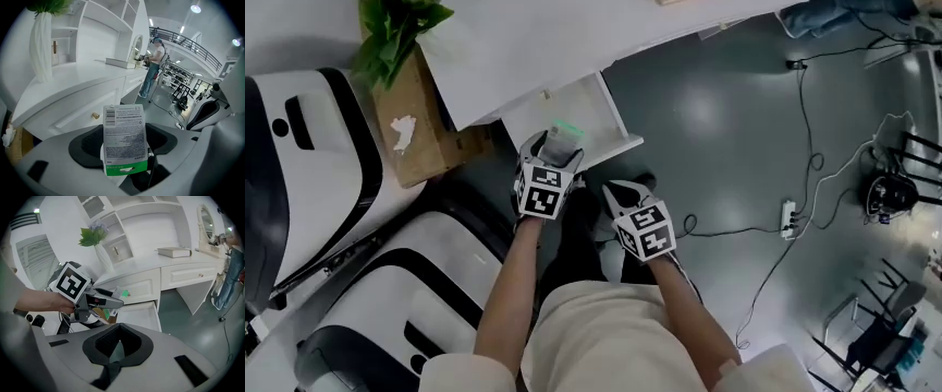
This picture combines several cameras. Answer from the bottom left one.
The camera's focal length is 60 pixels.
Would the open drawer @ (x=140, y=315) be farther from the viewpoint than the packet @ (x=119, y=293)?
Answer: yes
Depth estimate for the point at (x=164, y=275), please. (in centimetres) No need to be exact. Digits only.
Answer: 25
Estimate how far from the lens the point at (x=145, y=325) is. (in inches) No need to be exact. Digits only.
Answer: 17
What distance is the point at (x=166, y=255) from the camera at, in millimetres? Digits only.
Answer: 282
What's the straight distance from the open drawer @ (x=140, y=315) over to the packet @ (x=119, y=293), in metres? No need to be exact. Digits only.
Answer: 0.43
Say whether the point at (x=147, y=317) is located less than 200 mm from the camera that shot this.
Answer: no
